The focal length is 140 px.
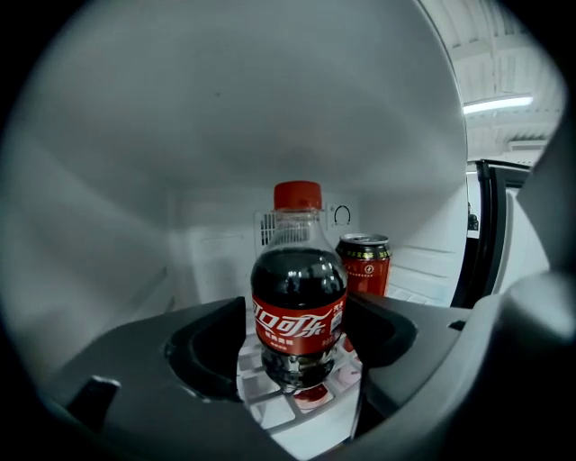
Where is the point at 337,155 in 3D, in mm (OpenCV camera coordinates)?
(40, -60, 98)

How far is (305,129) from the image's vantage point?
0.066 meters

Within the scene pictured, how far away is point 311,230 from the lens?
86 mm

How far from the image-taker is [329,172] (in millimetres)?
141

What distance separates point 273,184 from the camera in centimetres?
17.8

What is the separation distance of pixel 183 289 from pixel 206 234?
83 mm

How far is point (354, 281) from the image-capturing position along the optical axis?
4.71 inches

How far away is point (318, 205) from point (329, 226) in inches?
6.66

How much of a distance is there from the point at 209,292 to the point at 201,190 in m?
0.140

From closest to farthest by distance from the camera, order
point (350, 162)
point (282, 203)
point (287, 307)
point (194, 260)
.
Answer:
point (287, 307) → point (282, 203) → point (350, 162) → point (194, 260)

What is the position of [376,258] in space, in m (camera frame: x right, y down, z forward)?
(0.083, 0.028, 0.115)

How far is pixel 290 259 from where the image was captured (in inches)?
2.94

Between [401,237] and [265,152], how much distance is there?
0.252m

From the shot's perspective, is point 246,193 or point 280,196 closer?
point 280,196

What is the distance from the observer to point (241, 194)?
173 mm

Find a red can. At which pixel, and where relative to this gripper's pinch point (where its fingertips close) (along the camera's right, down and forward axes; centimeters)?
(364, 266), offset (6.3, -1.9, 0.6)

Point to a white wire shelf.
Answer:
[271,410]

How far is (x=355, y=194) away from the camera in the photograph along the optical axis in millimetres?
249

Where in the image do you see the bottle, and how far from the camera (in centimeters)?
[299,298], 6.5 centimeters

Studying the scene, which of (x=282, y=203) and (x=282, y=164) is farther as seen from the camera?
(x=282, y=164)
